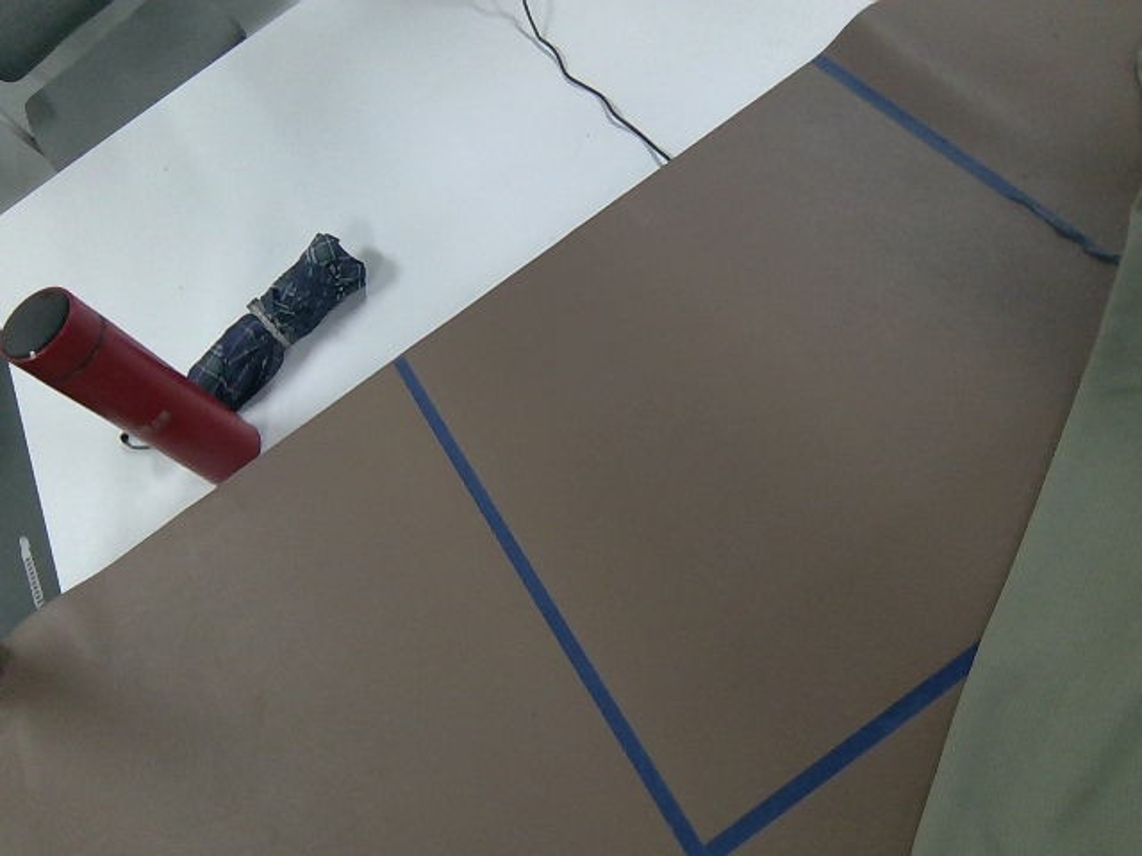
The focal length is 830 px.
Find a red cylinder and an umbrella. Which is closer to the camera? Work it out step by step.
Red cylinder: pixel (57, 337), depth: about 60.4 cm
Umbrella: pixel (239, 364), depth: about 80.6 cm
Compare the depths: 60.4 < 80.6
Answer: red cylinder
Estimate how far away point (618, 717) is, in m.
0.47
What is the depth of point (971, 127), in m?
0.58
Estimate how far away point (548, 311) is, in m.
0.62
